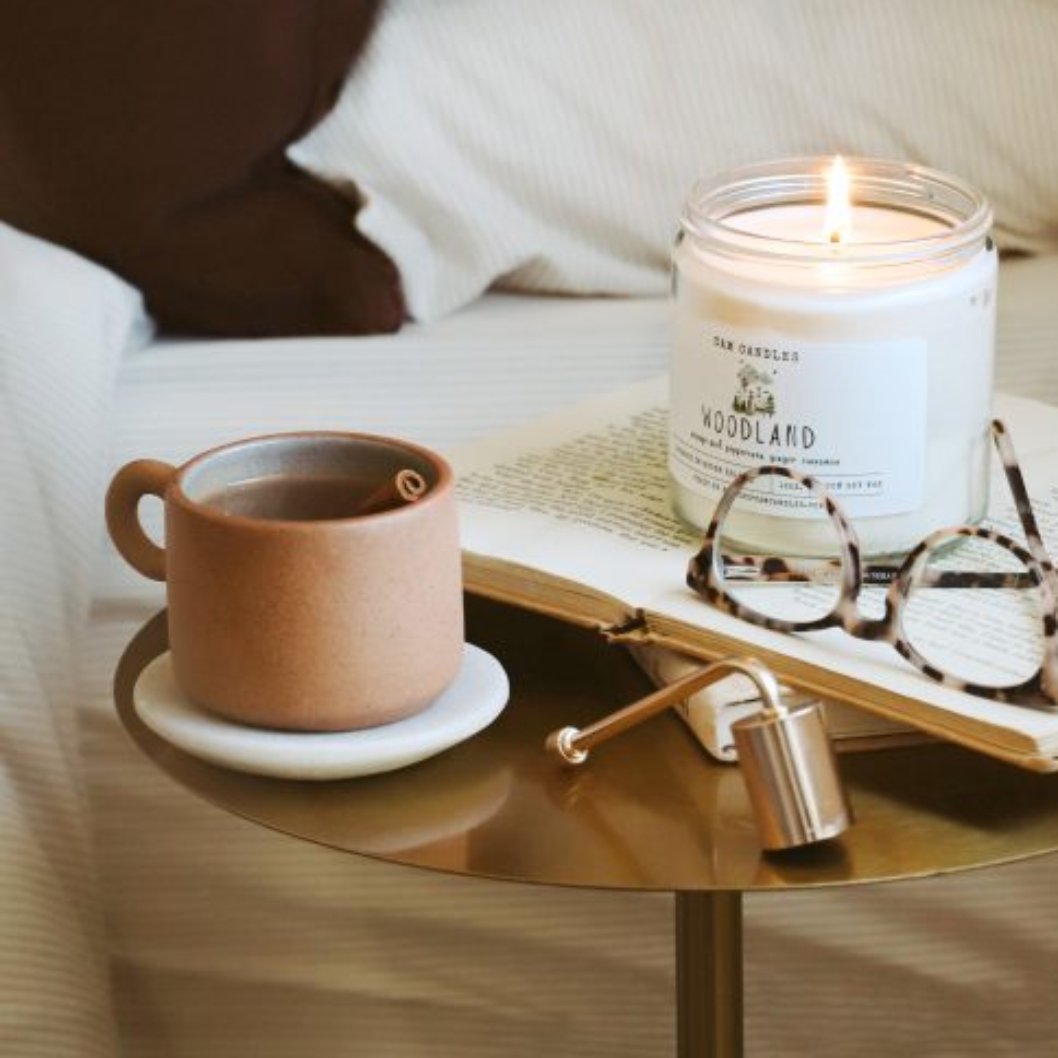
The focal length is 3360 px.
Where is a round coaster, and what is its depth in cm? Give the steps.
Position in the image: (326, 744)
Edges: (160, 735), (497, 713)
Size in pixels = √((497 - 160)² + (735 - 713)²) = 338 px
Actual size ≈ 9.5 cm
Depth = focal length × actual size / size in pixels = 3360 × 9.5 / 338 = 94.4 cm
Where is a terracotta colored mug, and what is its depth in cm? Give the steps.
Position in the image: (302, 578)
Edges: (106, 495), (460, 648)
Size in pixels = √((460 - 106)² + (648 - 495)²) = 386 px
Actual size ≈ 10.8 cm
Depth = focal length × actual size / size in pixels = 3360 × 10.8 / 386 = 94.0 cm
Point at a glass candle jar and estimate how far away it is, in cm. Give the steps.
Position in the image: (836, 344)
Edges: (809, 160), (871, 554)
Size in pixels = √((871 - 809)² + (554 - 160)²) = 399 px
Actual size ≈ 11.9 cm
Depth = focal length × actual size / size in pixels = 3360 × 11.9 / 399 = 100.2 cm
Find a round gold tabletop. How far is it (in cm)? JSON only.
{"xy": [709, 801], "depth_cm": 94.5}
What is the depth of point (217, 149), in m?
1.289
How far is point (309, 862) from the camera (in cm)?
120.6
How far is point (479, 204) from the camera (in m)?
1.332
